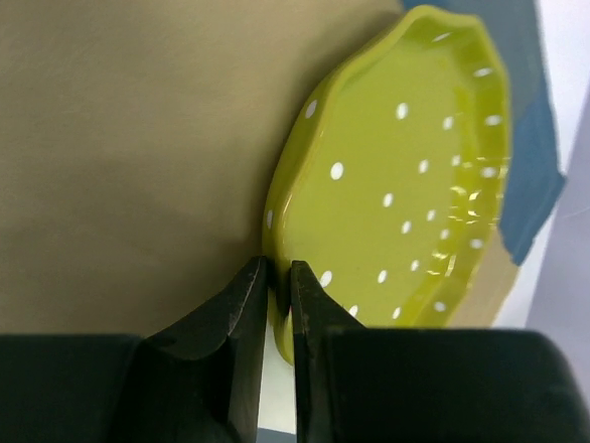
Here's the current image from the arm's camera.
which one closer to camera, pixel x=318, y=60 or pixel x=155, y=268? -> pixel x=155, y=268
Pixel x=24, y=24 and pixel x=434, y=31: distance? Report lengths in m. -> 0.149 metres
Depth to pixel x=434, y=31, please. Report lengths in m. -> 0.166 metres
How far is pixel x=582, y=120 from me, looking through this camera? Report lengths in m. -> 0.458 metres
